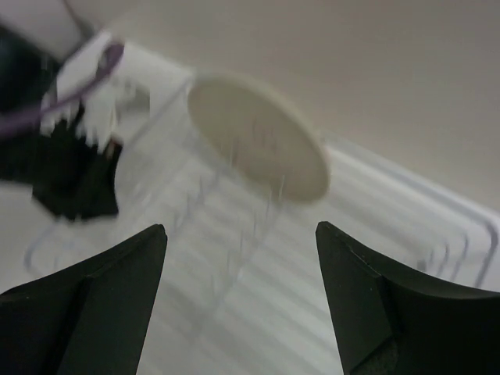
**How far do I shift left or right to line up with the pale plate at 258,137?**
right: 1.4 centimetres

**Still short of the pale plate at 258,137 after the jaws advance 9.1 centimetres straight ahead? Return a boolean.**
true

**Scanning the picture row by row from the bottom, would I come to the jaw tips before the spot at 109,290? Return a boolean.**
false

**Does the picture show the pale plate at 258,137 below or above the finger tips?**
above

